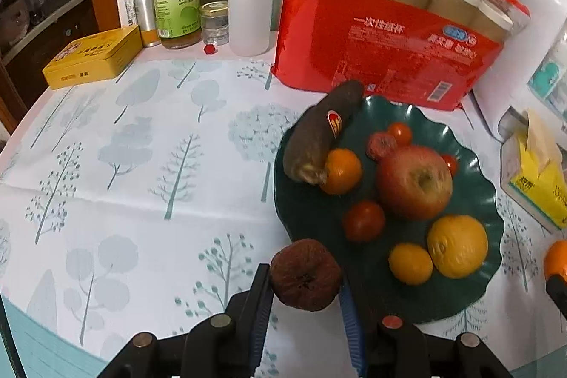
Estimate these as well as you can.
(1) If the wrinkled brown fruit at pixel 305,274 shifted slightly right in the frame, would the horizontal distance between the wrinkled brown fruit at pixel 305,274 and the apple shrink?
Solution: yes
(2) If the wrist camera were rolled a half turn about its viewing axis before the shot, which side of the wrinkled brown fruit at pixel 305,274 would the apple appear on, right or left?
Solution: left
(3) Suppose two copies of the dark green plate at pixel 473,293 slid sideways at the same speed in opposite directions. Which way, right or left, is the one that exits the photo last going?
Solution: left
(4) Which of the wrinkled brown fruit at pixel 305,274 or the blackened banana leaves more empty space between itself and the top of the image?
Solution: the wrinkled brown fruit
